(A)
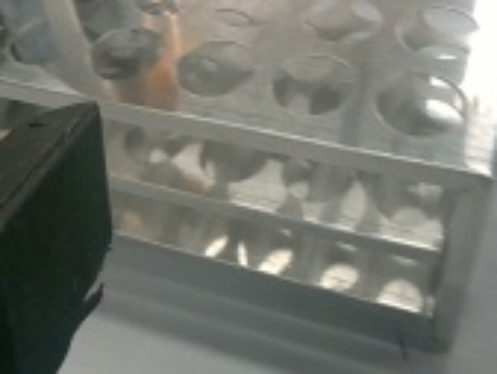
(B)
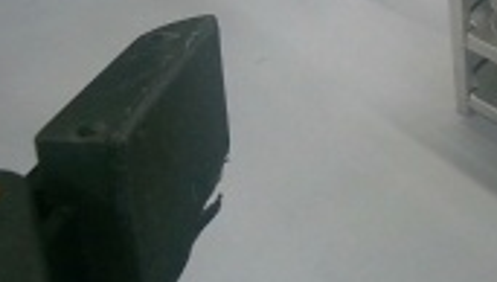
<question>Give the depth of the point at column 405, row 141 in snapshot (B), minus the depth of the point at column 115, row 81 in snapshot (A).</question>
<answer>3.2 inches</answer>
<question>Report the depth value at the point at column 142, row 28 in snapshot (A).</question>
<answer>approximately 6.2 inches</answer>
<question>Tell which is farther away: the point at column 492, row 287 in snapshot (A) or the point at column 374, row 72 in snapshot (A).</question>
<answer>the point at column 492, row 287 in snapshot (A)</answer>
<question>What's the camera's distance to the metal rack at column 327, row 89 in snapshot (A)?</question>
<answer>approximately 5.4 inches</answer>
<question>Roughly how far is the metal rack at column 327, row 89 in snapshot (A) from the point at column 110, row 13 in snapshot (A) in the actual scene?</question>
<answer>approximately 2.5 inches</answer>
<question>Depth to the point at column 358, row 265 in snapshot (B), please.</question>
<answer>approximately 8.1 inches</answer>
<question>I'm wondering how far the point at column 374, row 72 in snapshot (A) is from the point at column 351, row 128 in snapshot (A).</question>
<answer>approximately 0.7 inches</answer>
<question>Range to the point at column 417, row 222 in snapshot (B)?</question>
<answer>approximately 8.2 inches</answer>
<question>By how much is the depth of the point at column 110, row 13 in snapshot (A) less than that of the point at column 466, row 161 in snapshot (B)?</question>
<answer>2.1 inches</answer>
